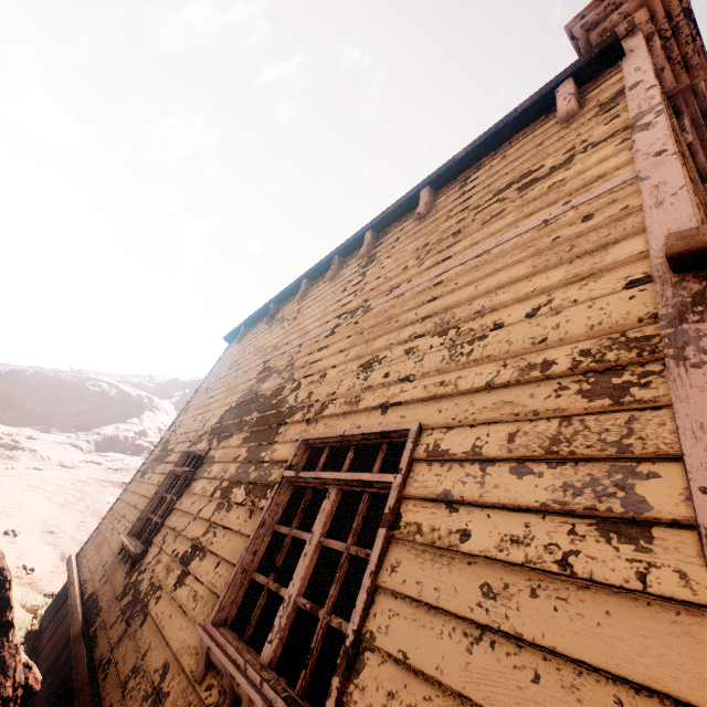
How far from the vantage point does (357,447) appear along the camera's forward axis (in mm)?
2646

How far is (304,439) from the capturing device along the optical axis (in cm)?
310

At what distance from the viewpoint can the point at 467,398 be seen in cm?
202

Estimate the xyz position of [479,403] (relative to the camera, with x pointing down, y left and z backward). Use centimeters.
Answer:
(27, -69, -192)

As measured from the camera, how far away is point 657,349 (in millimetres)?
1409

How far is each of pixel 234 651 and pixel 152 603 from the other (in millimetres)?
1850

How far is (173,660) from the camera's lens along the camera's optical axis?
2.52 m

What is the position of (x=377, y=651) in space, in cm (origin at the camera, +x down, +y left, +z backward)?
(125, -10, -149)

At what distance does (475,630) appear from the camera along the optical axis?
1275 mm

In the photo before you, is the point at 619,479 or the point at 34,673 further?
the point at 34,673

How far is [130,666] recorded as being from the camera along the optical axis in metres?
2.89

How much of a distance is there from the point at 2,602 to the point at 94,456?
24484 millimetres

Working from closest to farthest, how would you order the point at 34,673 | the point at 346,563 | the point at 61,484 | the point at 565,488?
the point at 565,488 < the point at 346,563 < the point at 34,673 < the point at 61,484

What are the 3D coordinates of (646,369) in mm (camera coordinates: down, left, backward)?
(64, -1167, -1406)

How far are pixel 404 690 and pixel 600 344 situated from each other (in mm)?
1632

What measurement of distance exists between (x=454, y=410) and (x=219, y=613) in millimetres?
2134

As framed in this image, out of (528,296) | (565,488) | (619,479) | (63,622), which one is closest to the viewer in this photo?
(619,479)

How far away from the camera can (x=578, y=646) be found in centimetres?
104

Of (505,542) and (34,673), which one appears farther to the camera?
(34,673)

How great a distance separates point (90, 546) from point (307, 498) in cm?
714

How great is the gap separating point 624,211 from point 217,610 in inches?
142

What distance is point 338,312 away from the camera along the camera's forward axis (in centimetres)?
479

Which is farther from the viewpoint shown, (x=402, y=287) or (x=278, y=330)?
(x=278, y=330)
